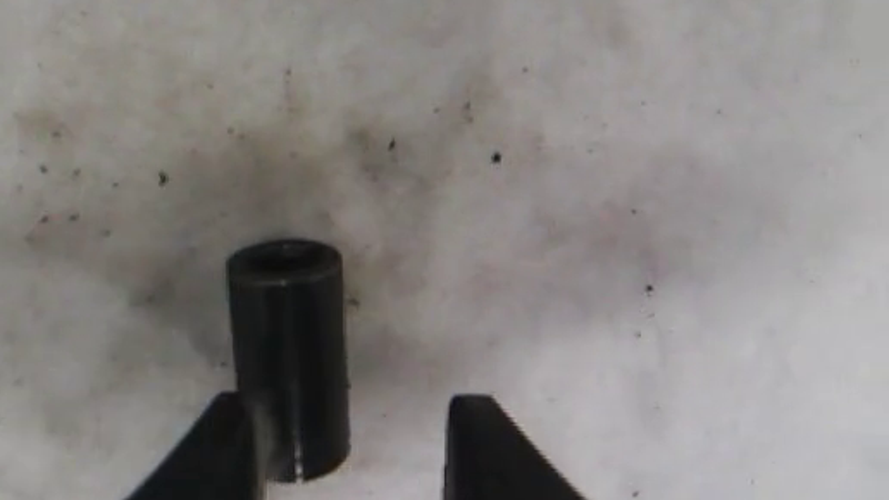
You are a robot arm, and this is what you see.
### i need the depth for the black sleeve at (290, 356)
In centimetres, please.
12.6

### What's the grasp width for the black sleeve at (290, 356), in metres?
0.017

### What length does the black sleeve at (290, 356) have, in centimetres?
3.7

